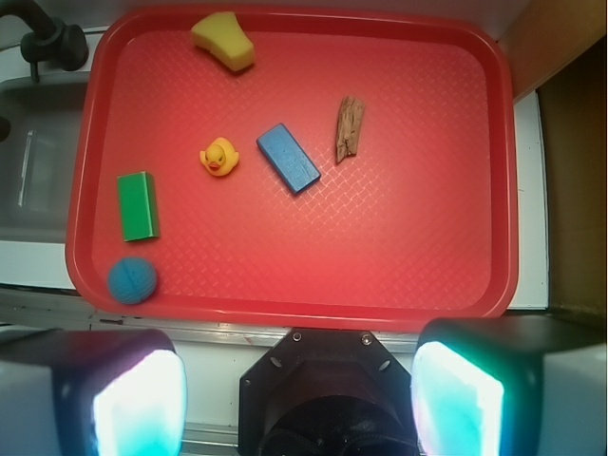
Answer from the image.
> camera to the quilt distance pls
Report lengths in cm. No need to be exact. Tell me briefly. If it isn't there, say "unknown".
unknown
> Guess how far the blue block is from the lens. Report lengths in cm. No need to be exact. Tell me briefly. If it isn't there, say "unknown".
I'd say 28 cm.
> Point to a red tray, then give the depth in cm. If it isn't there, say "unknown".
[409, 276], 29 cm
